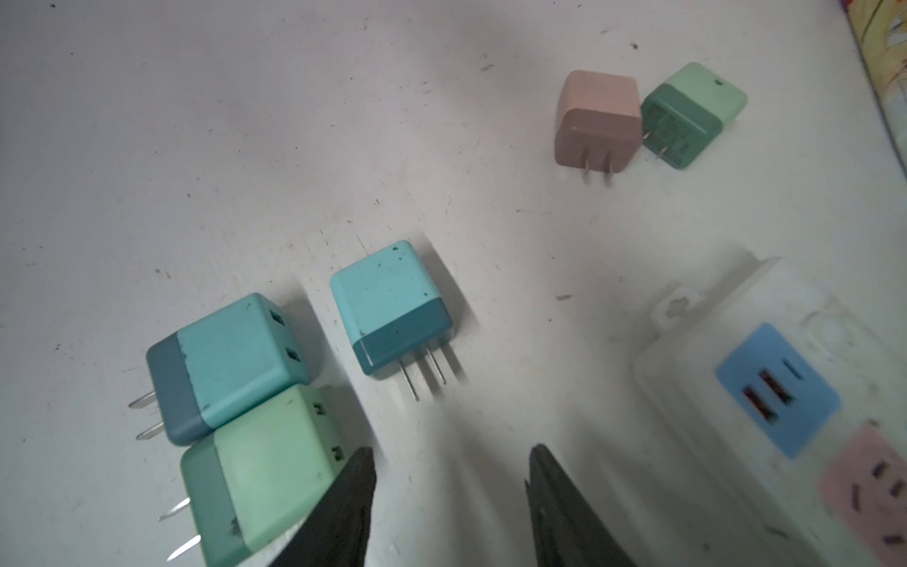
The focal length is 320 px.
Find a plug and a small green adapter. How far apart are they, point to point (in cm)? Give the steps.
Plug: pixel (228, 361), depth ≈ 12.3 cm
Small green adapter: pixel (694, 103), depth ≈ 17.2 cm
Gap in the image plane ≈ 24.8 cm
Depth gap = 17.2 - 12.3 = 4.9 cm
Distance = sqrt(gap in the image plane^2 + depth gap^2) = sqrt(24.8^2 + 4.9^2) = 25.3 cm
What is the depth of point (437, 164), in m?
0.19
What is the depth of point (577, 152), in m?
0.18
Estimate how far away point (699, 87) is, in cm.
17.6
